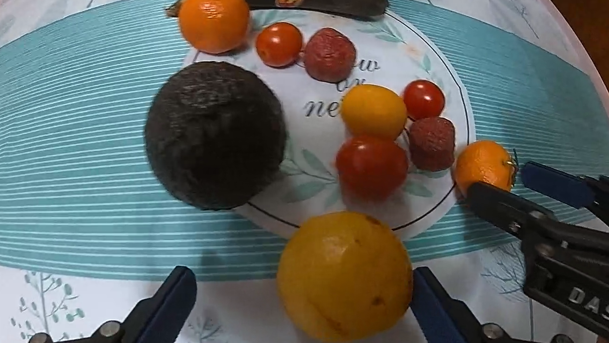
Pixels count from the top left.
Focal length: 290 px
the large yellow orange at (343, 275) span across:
51 mm
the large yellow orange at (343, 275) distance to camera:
90 mm
